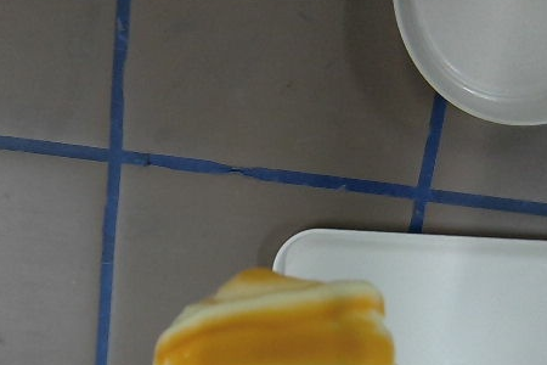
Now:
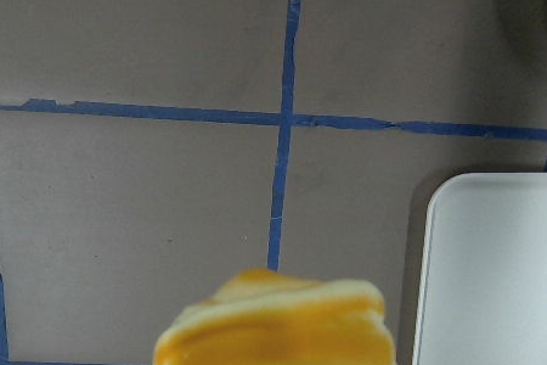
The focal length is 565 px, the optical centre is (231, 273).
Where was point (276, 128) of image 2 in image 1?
[105, 164]
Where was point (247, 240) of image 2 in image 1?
[75, 285]
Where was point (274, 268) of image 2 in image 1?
[106, 316]
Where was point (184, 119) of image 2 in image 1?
[3, 148]
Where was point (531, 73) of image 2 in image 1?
[391, 123]
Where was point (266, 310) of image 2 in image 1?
moved
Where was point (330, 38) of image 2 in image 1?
[163, 71]
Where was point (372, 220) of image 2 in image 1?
[215, 273]
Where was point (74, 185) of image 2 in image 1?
out of view
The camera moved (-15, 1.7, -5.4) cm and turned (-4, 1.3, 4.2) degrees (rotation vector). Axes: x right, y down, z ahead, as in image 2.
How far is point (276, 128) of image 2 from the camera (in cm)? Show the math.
Same point in image 1: (105, 164)
Lens distortion: small
Without the rotation = (105, 164) rotated by (4, -1.3, -4.2) degrees = (80, 132)
Parallax in x = 80 − 276 = -196 px
Pixels from centre = 80 − 231 = -151 px
Depth = (focal length × move right − pixels from centre × move ahead) ÷ parallax = (565 × (-15) − (-151) × (-5.4)) ÷ (-196) = (-8475 − 815.4) ÷ (-196) = -9290.4 ÷ (-196) = 47.4 cm
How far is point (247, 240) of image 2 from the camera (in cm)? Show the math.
Same point in image 1: (75, 285)
Lens distortion: small
Without the rotation = (75, 285) rotated by (4, -1.3, -4.2) degrees = (61, 257)
Parallax in x = 61 − 247 = -186 px
Pixels from centre = 61 − 231 = -170 px
Depth = (focal length × move right − pixels from centre × move ahead) ÷ parallax = (565 × (-15) − (-170) × (-5.4)) ÷ (-186) = (-8475 − 918) ÷ (-186) = -9393 ÷ (-186) = 50.5 cm
